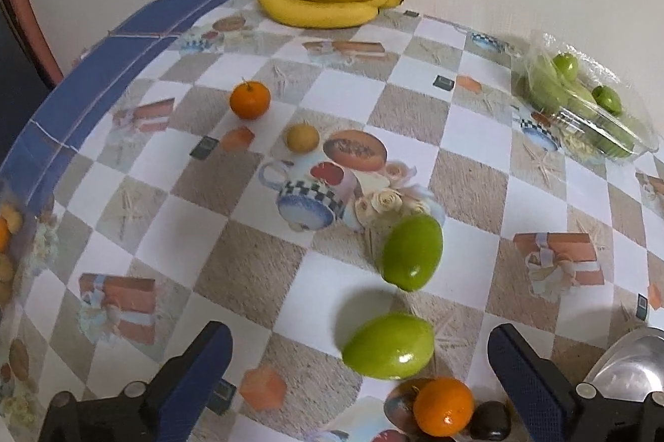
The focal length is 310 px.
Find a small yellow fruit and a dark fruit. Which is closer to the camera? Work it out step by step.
Small yellow fruit: pixel (303, 137), depth ≈ 22.9 cm
Dark fruit: pixel (490, 422), depth ≈ 15.4 cm
Compare the depths: 15.4 < 22.9
Closer: dark fruit
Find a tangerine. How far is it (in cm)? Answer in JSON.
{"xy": [445, 404], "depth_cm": 14.9}
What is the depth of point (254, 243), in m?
0.213
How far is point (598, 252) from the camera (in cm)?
22.2
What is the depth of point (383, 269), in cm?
18.6
